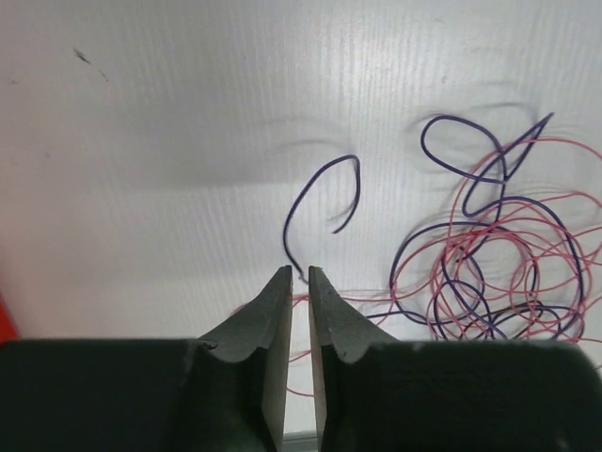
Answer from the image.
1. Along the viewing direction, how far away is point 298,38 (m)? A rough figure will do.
0.16
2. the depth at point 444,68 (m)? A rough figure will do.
0.17
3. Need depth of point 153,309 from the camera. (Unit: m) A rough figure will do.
0.23
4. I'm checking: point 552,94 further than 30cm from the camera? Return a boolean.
False
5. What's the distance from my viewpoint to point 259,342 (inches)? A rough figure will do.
3
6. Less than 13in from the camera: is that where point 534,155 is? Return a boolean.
True
